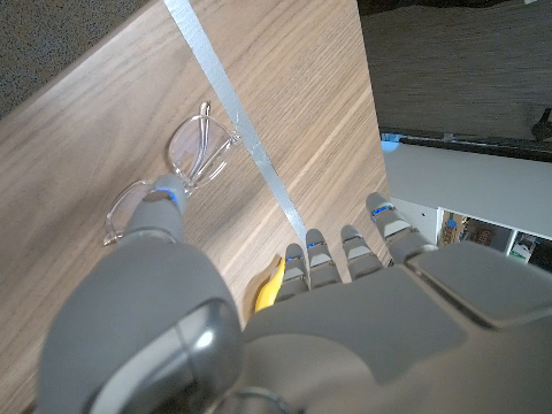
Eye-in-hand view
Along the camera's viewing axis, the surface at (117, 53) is 18.3 cm out.
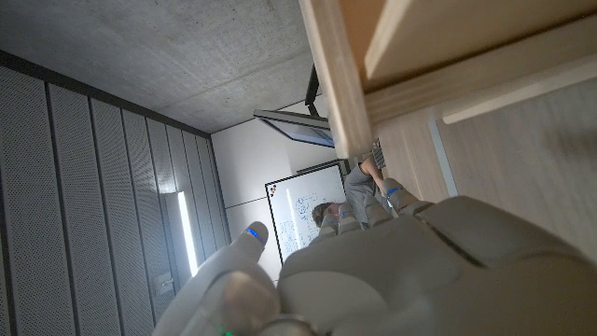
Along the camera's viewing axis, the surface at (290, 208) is 211.0 cm out.
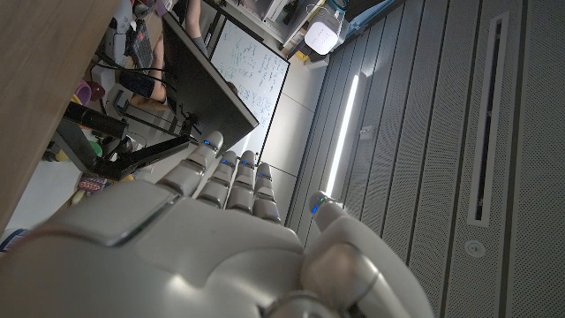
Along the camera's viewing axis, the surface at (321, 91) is 279.9 cm out.
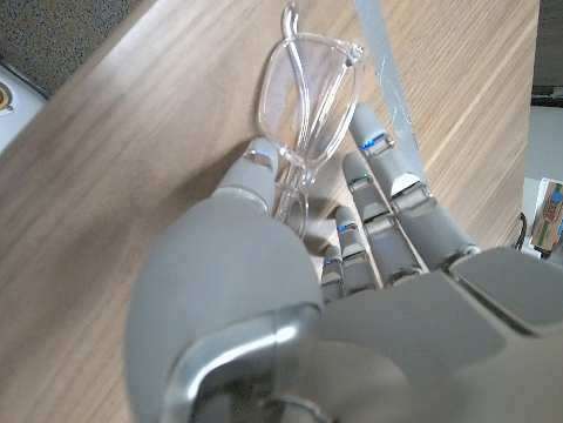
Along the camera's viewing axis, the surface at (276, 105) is 14.9 cm out.
